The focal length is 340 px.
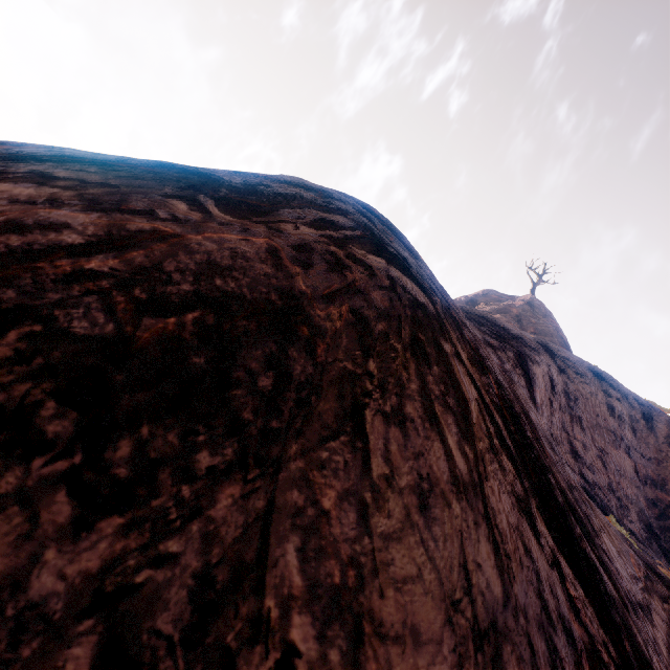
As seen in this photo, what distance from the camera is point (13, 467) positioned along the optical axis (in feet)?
1.33

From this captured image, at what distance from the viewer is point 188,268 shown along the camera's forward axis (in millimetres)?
697

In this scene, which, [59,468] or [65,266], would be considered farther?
[65,266]

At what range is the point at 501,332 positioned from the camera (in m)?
10.1

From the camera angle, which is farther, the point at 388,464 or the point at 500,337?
the point at 500,337

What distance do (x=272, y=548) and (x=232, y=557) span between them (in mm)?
58

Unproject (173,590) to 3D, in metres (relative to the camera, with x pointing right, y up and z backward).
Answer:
(-0.20, -0.31, -0.41)

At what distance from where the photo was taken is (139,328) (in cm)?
58

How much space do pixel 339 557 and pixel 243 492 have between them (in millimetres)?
187

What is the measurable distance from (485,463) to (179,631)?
0.76m

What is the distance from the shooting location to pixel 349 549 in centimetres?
54

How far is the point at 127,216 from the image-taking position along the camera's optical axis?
2.50ft

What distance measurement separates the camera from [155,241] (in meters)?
0.73

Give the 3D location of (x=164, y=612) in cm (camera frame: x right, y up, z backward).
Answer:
(-20, -33, -40)

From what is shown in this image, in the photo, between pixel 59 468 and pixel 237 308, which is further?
pixel 237 308

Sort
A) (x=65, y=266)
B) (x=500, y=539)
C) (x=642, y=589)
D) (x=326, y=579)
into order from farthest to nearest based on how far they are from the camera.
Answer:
(x=642, y=589) → (x=500, y=539) → (x=65, y=266) → (x=326, y=579)

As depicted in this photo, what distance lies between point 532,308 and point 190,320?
26670 mm

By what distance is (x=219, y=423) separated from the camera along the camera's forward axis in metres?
0.54

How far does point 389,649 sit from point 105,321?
0.69 meters

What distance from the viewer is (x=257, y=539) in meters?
0.48

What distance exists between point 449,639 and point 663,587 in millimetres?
6758

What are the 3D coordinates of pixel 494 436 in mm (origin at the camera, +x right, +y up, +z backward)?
(492, -311, -1032)

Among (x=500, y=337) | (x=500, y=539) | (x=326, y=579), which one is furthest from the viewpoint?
(x=500, y=337)
